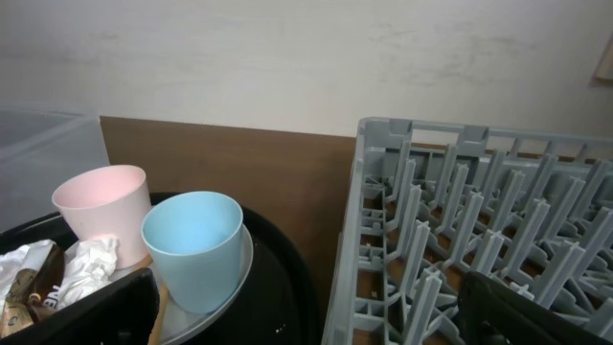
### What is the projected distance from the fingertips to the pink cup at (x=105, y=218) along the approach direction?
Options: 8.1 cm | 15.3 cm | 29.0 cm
15.3 cm

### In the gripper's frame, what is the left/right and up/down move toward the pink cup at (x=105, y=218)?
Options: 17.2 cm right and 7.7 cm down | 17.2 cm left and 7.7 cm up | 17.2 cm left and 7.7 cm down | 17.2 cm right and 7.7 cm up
17.2 cm left and 7.7 cm down

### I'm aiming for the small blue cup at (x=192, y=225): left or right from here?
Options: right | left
left

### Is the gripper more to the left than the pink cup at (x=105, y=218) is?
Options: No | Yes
No

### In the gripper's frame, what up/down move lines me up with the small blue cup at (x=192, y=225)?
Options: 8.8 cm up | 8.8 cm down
8.8 cm down

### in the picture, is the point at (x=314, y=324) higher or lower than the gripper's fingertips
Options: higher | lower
lower

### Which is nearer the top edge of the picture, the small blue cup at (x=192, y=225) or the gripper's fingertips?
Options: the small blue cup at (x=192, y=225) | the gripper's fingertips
the small blue cup at (x=192, y=225)

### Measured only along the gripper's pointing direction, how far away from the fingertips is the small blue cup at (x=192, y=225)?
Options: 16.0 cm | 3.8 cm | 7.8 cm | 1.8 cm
16.0 cm

